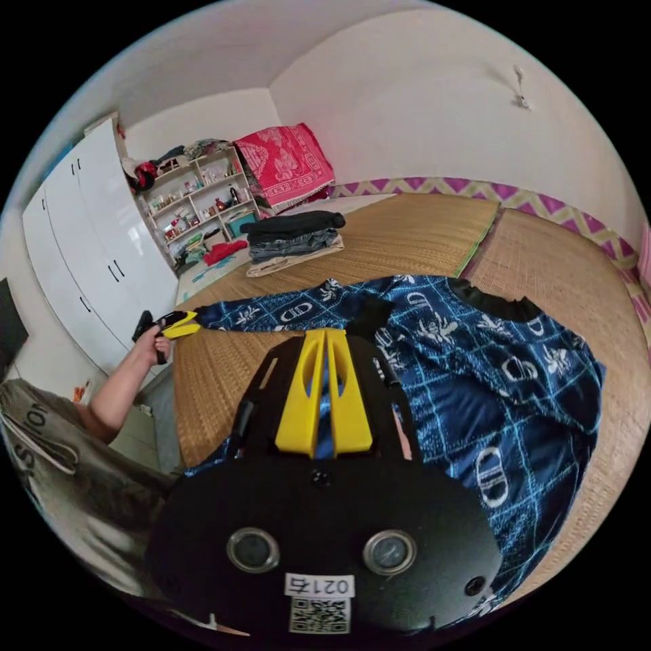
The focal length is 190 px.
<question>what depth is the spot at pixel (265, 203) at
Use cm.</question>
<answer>Its depth is about 220.9cm.</answer>
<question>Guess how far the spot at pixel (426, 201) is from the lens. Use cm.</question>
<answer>The camera is 137.1cm from the spot at pixel (426, 201).</answer>
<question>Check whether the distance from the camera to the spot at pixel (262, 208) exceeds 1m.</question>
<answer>Yep.</answer>
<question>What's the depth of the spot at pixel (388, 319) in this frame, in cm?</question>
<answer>45.6cm, roughly.</answer>
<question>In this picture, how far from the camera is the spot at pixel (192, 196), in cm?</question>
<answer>It's 186.0cm away.</answer>
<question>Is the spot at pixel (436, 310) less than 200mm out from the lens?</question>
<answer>Nope.</answer>
